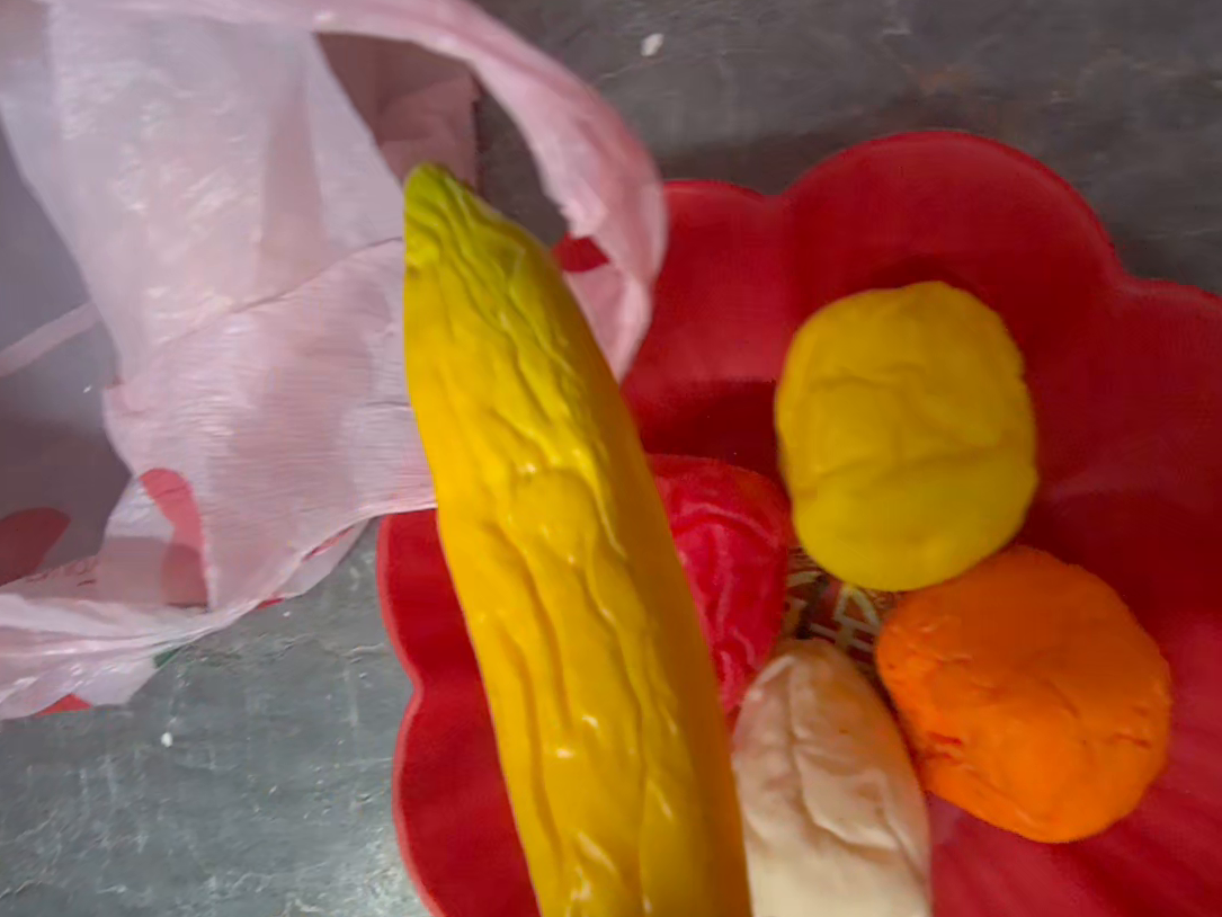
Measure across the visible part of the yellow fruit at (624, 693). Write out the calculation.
Physical size ≈ 2.5 cm
Edges: (492, 717), (714, 678)
Size in pixels = √((714 - 492)² + (717 - 678)²) = 225 px
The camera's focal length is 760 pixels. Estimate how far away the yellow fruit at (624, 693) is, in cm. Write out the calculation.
Depth = focal length × physical size / size in pixels = 760 × 2.5 / 225 = 8.4 cm
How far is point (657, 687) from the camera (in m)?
0.080
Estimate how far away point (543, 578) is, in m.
0.082
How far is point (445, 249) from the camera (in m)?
0.088
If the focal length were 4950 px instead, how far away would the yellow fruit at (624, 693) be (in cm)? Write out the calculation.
Depth = focal length × physical size / size in pixels = 4950 × 2.5 / 225 = 55.0 cm
